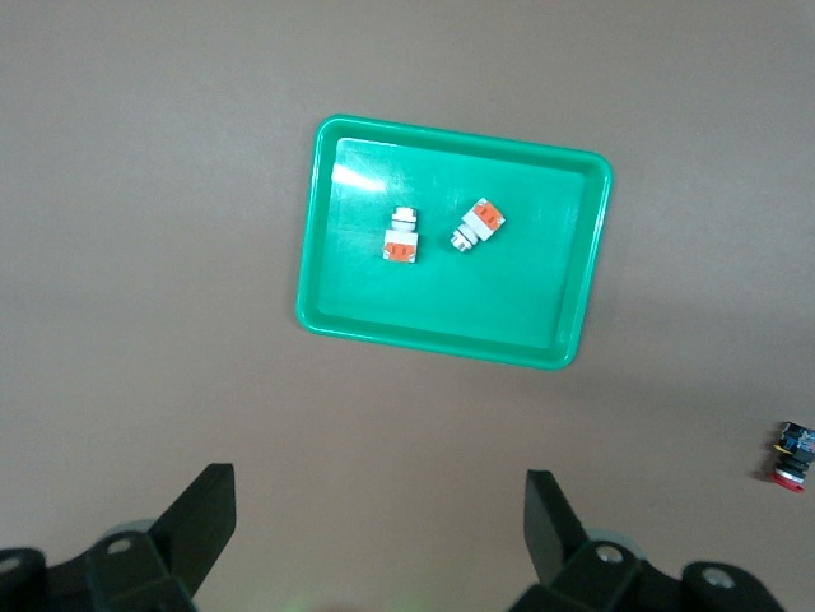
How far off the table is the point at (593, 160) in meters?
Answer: 0.024 m
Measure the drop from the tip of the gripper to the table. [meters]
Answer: 0.447 m
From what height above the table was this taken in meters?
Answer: 0.597 m
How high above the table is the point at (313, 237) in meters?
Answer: 0.015 m
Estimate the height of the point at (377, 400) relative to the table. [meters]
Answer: 0.000 m
